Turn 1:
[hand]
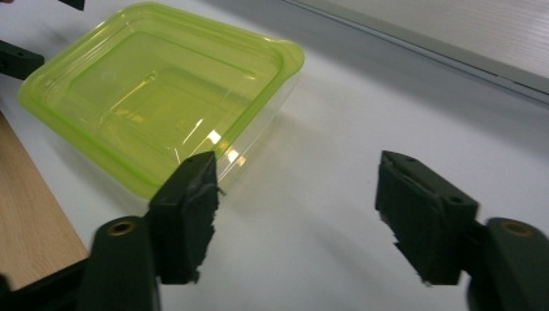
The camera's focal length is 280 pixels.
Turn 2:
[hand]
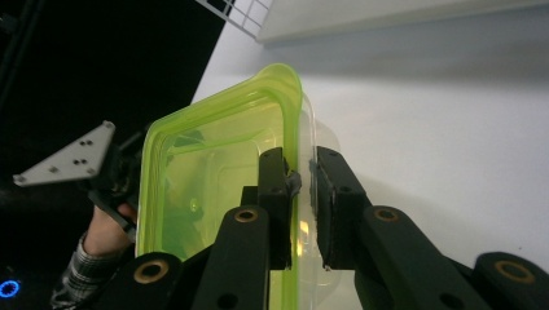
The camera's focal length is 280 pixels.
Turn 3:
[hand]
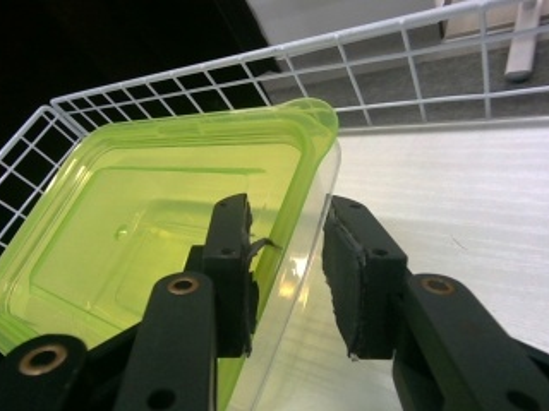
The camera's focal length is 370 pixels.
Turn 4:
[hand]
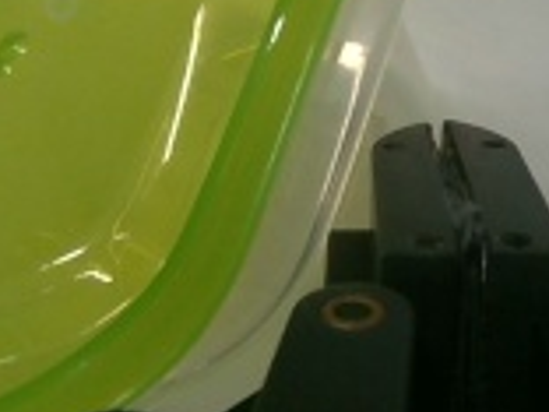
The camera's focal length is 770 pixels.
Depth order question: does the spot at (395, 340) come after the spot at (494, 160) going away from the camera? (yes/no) No
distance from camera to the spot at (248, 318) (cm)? Around 13.9 cm
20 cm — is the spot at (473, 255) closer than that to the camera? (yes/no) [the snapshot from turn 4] Yes
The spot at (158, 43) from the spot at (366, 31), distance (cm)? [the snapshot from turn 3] Around 132.2 cm
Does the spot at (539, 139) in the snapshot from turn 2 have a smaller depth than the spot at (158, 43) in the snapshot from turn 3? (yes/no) Yes
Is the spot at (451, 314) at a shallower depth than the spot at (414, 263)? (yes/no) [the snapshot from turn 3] Yes
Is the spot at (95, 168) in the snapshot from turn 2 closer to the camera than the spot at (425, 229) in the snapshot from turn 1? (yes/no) No
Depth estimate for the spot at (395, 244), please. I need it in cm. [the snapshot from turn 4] Around 7.9 cm
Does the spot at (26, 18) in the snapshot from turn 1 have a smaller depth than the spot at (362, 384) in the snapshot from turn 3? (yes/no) No
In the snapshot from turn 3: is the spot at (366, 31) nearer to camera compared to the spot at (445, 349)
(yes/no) No
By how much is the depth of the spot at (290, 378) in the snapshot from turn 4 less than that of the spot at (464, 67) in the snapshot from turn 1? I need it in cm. 12.5 cm
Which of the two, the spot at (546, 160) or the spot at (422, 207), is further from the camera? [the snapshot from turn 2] The spot at (422, 207)
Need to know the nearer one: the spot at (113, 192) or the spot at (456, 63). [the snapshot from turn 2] The spot at (456, 63)
